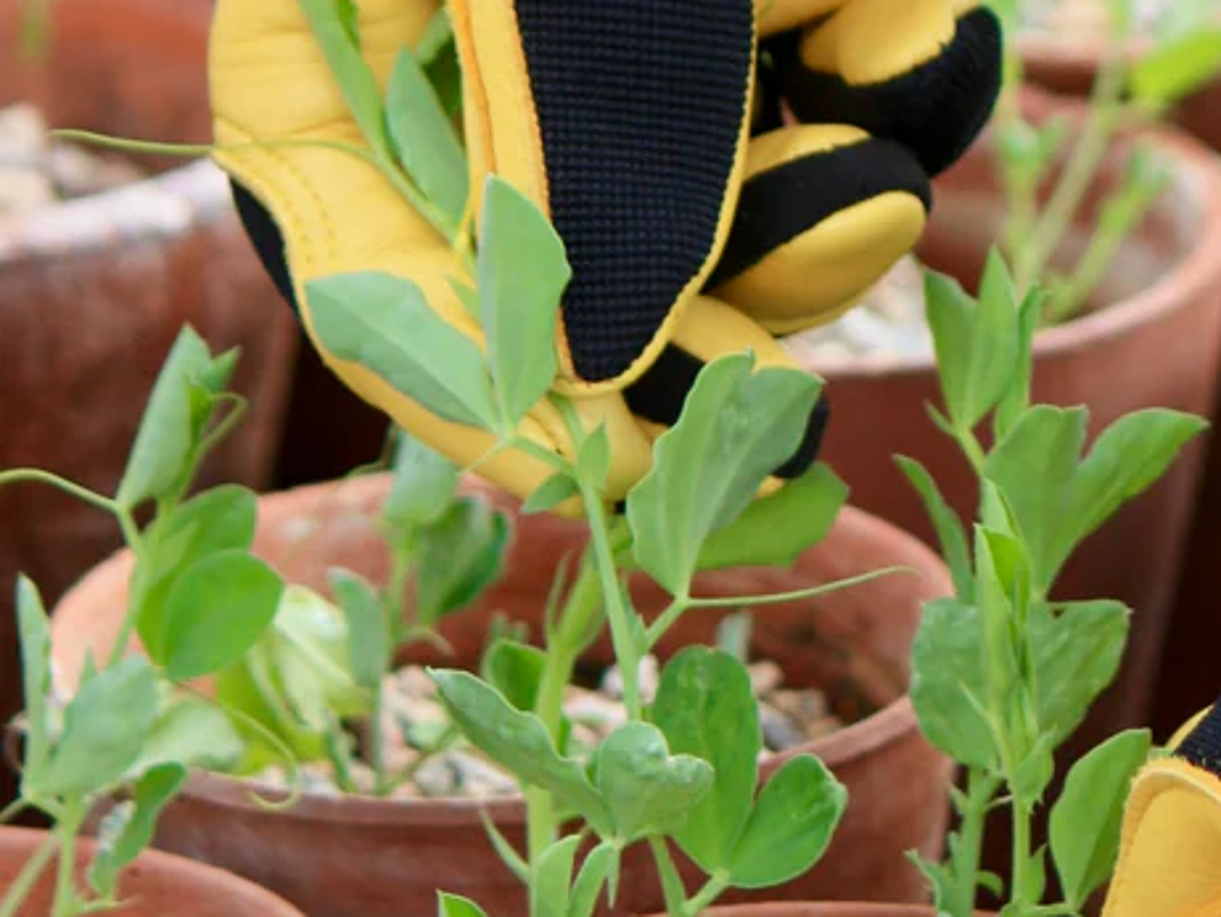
Query: The terracotta pot at (445, 841) — how long is it? Answer in cm. Round it. Spell it out.
Result: Ten centimetres
Query: Give me the range from the camera to the terracotta pot at (445, 841). Answer in cm. Round it. Spell it out.
Result: Seventy-one centimetres
